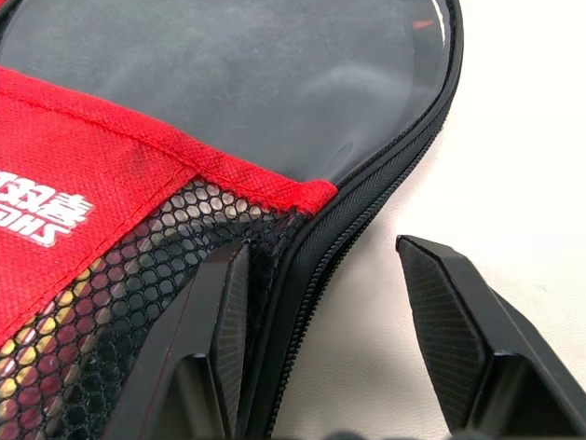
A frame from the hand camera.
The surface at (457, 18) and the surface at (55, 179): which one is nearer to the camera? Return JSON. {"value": "surface at (55, 179)"}
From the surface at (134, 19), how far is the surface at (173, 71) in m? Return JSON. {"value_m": 0.033}
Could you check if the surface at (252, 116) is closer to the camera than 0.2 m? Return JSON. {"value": true}
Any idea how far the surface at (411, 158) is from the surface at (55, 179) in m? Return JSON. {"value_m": 0.103}
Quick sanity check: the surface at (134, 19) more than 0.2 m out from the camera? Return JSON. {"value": false}
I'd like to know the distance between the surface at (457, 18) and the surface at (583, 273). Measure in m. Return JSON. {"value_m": 0.104}
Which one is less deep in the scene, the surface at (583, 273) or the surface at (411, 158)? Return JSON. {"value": "surface at (411, 158)"}
